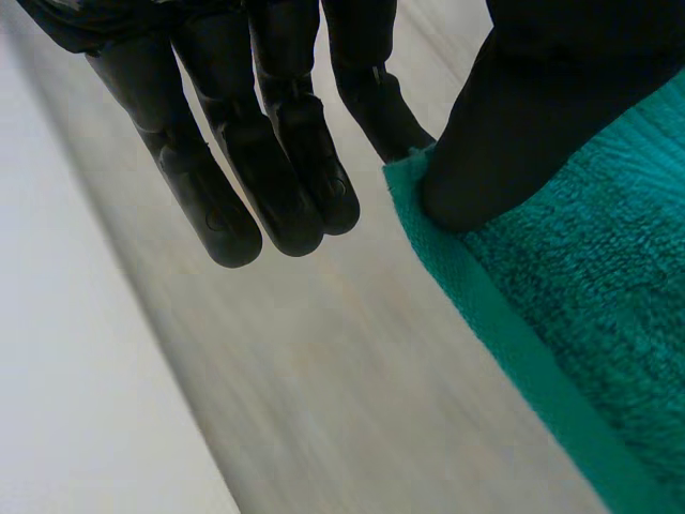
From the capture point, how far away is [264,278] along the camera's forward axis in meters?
0.586

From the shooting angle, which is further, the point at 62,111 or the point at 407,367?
the point at 62,111

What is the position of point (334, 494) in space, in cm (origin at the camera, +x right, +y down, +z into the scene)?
(-1.1, 29.3, 52.3)

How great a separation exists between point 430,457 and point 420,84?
0.501 meters

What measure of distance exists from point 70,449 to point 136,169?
42.0 centimetres

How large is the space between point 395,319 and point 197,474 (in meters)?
0.334

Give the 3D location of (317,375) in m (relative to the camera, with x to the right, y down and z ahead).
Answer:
(-0.034, 0.151, 0.552)

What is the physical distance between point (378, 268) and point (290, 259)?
122mm

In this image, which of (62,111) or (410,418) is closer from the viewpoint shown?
(410,418)

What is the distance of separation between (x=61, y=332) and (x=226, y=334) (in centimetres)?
26.5

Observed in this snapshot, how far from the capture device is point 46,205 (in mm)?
672

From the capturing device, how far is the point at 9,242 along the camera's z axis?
0.668 metres

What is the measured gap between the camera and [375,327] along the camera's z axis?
0.550m

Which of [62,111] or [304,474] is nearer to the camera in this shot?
[304,474]

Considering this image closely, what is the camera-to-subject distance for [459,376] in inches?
20.57

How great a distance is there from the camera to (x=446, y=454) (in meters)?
0.510

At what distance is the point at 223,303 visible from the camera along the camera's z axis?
1.936ft

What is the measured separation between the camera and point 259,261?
593 millimetres

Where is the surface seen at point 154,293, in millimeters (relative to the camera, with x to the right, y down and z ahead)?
(-275, 49, 611)

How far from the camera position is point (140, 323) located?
60.6cm

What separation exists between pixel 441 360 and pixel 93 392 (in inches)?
19.38
